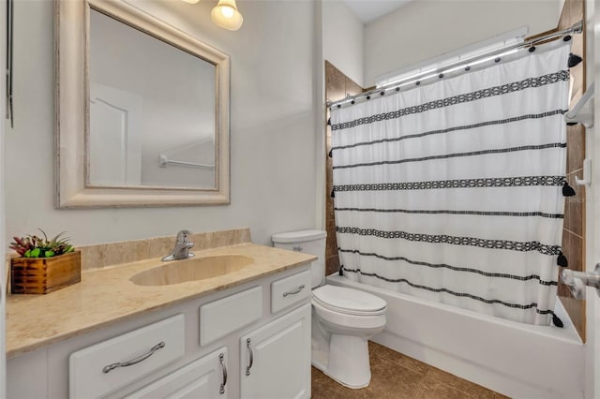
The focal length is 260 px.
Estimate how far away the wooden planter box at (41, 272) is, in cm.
76.7
